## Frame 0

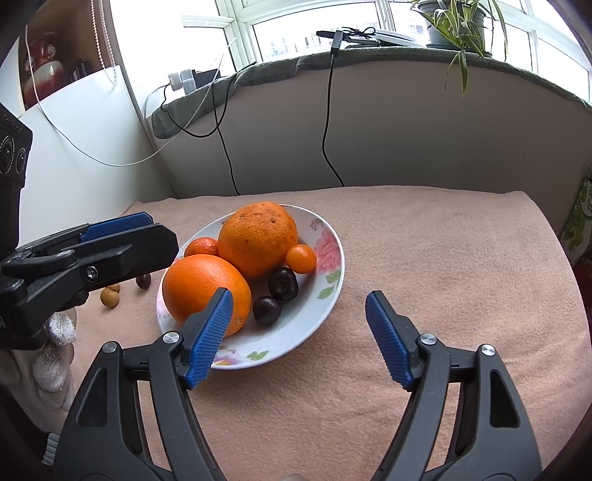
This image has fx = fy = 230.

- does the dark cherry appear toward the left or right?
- Left.
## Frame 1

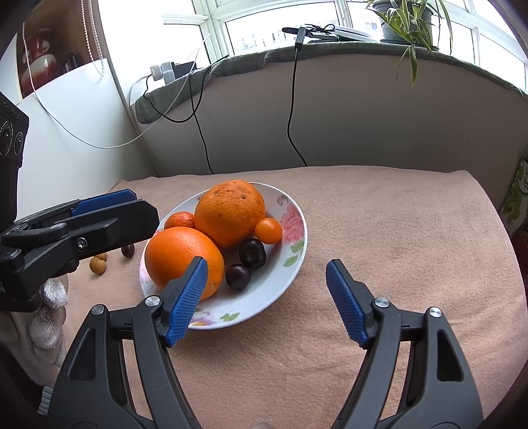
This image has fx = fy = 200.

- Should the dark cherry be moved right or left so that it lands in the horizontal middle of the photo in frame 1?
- Right.
